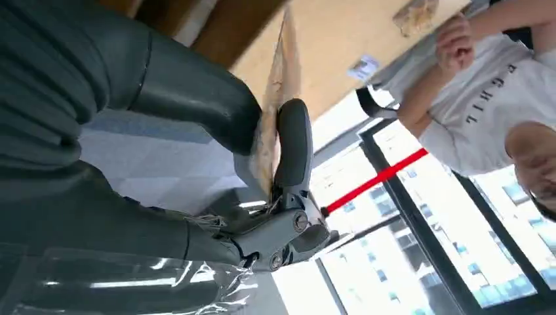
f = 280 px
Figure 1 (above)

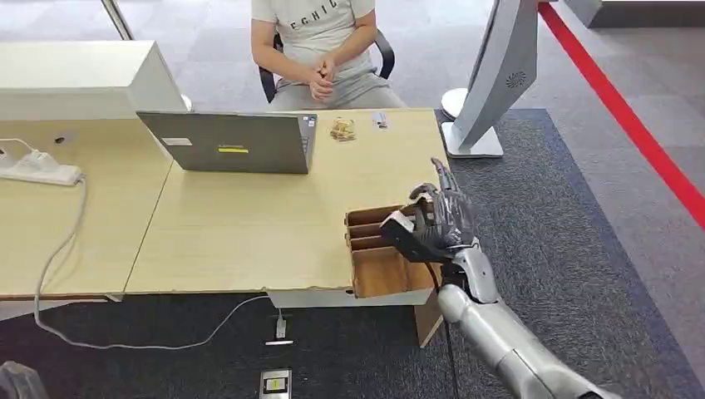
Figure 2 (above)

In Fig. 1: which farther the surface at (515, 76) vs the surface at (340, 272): surface at (340, 272)
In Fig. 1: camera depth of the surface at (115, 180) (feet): 6.7
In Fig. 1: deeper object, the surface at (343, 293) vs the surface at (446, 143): surface at (343, 293)
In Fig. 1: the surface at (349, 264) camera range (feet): 12.3
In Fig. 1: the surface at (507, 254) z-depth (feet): 8.9
